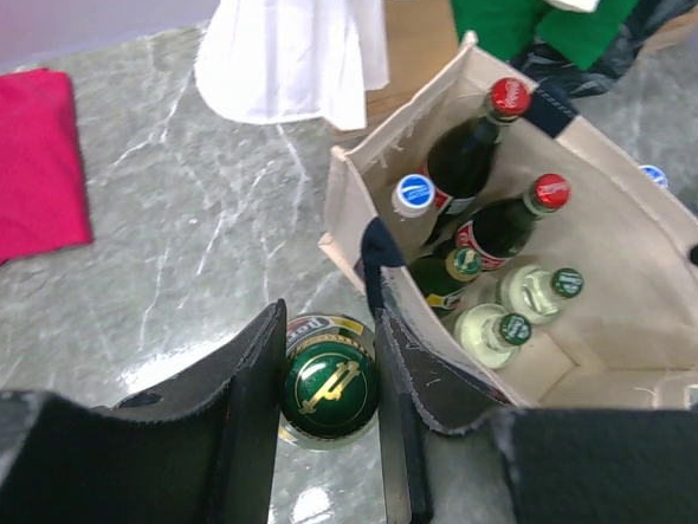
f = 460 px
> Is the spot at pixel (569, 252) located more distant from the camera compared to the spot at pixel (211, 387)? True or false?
True.
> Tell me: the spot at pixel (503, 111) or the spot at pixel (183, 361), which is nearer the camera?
It's the spot at pixel (503, 111).
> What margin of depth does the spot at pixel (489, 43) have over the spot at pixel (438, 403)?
Something like 57.8 centimeters.
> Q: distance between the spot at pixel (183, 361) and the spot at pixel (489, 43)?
roughly 58.7 centimeters
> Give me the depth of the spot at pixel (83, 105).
The spot at pixel (83, 105) sits about 58.2 centimeters away.
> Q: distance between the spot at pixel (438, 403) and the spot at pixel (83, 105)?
They're about 65.5 centimeters apart.
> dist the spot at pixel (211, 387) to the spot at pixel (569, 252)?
I get 45.2 centimeters.
